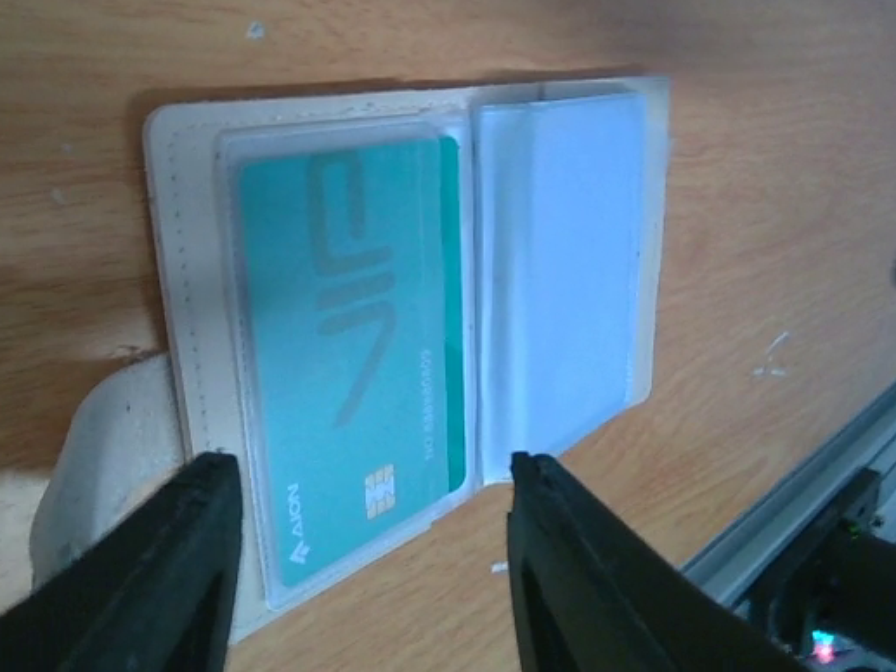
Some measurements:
Q1. How much up or down, in end-effector terms, separates the jaws' aim from the teal card seen at 350,231 in inches? Leave out the unit. Use signs: + is up.
A1. 0.7

Q2. How far ahead of your fingertips is the teal card seen at 350,231, counting only the way the gripper faces in inches? Leave out the unit.
A2. 2.0

Q3. Side offset from my fingertips to the teal card seen at 350,231 in inches? Leave out the unit. Use signs: + is left.
A3. 0.2

